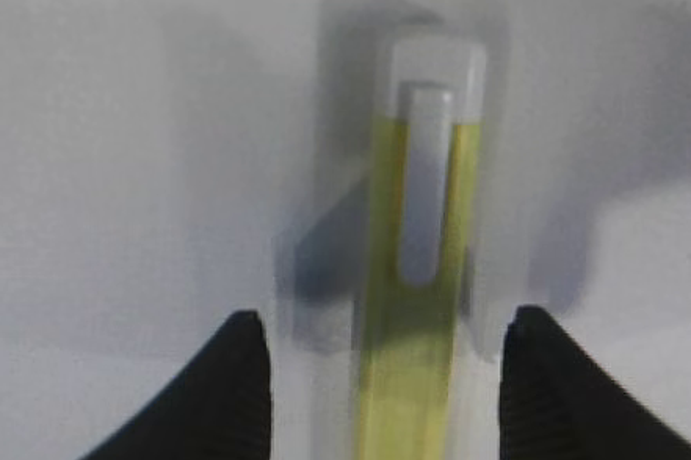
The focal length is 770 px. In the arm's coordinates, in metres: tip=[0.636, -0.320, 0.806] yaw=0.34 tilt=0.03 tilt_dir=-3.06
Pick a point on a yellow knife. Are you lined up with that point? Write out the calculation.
Yellow knife: pixel (409, 359)
Going straight down, the gripper lands at: (381, 328)
Error right in the picture ≈ 0.006 m
Error up in the picture ≈ -0.005 m
Picture right, in the arm's axes = (cos(yaw), sin(yaw)) = (cos(0.34), sin(0.34)) = (0.943, 0.333)
Picture up, in the arm's axes = (-sin(yaw), cos(yaw)) = (-0.333, 0.943)
Move = error right * picture right + error up * picture up = 0.006 * (0.943, 0.333) + (-0.005) * (-0.333, 0.943) = (0.007, -0.003) m
Goal = tip + move = (0.636, -0.320) + (0.007, -0.003) = (0.643, -0.323) m
Length of the move = sqrt(0.007^2 + (-0.003)^2) = 0.008 m
Lined up (within 0.02 m)? 0.008 < 0.02, so yes
